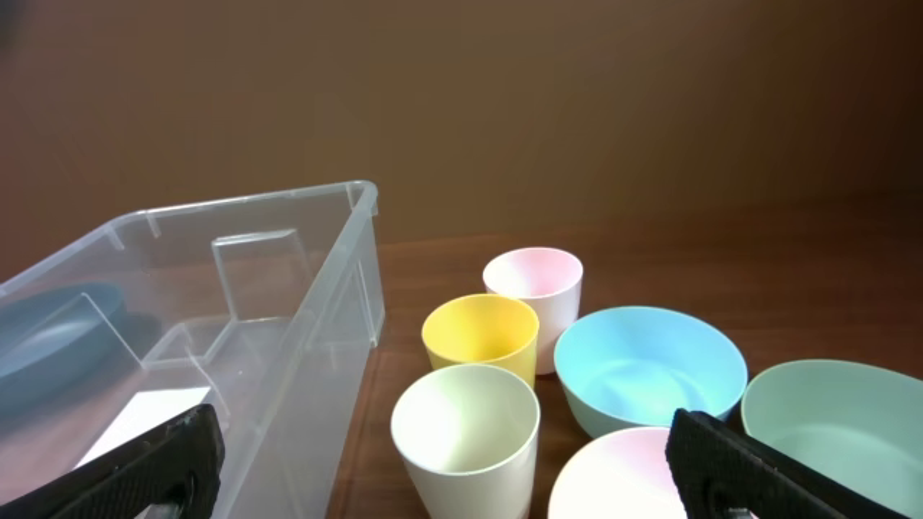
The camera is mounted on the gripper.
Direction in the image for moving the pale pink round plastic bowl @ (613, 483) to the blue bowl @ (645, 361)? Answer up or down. Up.
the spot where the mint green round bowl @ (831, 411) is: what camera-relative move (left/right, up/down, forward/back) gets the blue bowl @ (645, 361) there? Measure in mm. Right by 87 mm / down by 15 mm / back by 75 mm.
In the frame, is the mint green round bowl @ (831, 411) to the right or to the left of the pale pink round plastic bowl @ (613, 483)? Right.
